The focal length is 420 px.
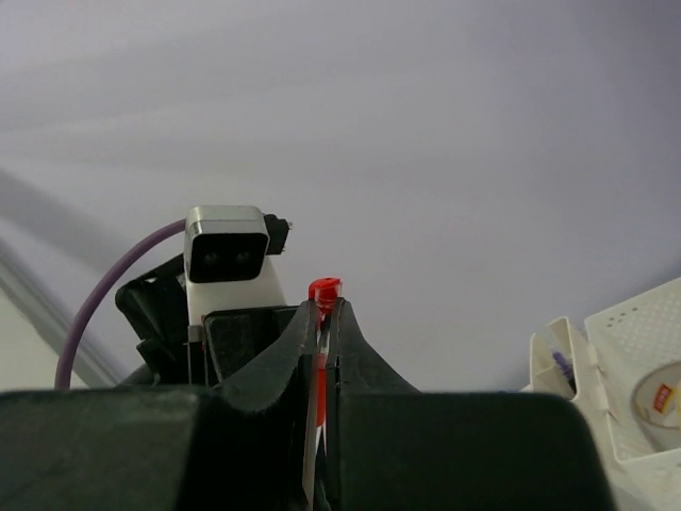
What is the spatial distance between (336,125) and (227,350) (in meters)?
0.457

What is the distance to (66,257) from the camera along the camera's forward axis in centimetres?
68.4

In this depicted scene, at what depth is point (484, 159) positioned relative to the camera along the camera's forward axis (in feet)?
1.943

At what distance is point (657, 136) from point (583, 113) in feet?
0.342

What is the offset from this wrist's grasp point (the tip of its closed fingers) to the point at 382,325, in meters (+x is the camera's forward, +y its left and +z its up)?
(0.503, -0.067, -0.083)

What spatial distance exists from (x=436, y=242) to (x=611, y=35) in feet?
1.158

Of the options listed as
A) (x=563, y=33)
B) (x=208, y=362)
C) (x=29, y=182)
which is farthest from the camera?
(x=29, y=182)

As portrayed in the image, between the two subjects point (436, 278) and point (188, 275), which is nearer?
point (188, 275)

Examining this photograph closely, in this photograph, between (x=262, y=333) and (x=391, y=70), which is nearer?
(x=262, y=333)

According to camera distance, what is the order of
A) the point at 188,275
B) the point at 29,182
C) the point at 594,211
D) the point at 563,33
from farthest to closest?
the point at 29,182 → the point at 594,211 → the point at 563,33 → the point at 188,275

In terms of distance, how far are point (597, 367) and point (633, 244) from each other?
0.280 m

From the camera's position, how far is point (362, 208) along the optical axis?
62.1 cm

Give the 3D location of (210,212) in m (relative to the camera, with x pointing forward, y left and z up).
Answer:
(0.233, 0.074, 0.026)

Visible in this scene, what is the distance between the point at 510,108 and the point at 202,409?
634 mm

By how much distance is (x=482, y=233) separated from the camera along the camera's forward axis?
0.612 m

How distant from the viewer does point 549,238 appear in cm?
60.5

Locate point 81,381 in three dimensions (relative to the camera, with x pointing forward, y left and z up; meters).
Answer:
(0.733, 0.460, -0.216)

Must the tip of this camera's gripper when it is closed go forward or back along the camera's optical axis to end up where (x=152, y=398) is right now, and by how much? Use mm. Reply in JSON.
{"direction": "back", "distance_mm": 115}

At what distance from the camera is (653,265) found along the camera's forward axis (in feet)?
1.963

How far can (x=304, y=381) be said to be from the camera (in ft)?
0.275

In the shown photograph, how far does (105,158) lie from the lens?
25.42 inches

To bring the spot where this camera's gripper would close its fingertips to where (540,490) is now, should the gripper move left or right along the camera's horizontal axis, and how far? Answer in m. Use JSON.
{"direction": "right", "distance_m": 0.019}

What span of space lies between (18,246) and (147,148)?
28.6 cm

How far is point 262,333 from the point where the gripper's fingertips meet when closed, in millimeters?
88

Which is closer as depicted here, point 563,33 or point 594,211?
point 563,33

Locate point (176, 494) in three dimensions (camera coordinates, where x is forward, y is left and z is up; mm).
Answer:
(29, 12, -17)

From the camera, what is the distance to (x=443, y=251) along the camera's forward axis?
2.041 ft
